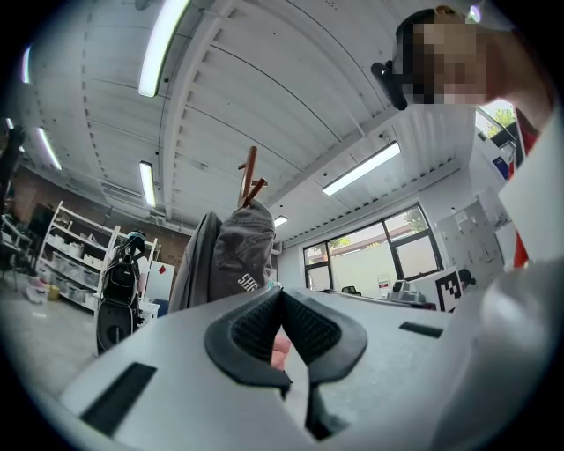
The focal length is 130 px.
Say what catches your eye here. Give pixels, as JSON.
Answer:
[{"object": "cap", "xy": [247, 255]}]

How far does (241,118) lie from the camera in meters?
1.297

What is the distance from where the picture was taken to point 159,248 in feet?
8.858

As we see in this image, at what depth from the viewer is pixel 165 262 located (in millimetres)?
2696

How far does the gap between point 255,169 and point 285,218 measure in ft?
3.748

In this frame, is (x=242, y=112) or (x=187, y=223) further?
(x=187, y=223)

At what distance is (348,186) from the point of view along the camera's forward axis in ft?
7.846

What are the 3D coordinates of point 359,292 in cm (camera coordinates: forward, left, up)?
(283.0, -192.4, -170.5)

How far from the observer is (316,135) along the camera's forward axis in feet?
4.978

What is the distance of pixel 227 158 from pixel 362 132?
1832 mm

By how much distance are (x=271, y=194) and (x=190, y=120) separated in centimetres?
179.5

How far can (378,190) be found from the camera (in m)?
2.462

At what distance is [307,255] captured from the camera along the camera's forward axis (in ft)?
14.484

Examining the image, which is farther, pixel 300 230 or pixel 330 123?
pixel 300 230

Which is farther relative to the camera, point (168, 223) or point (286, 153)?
point (168, 223)

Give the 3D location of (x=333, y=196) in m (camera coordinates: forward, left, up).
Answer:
(2.710, -1.106, 0.576)

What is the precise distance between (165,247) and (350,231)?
5.079m

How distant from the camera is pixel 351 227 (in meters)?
3.366
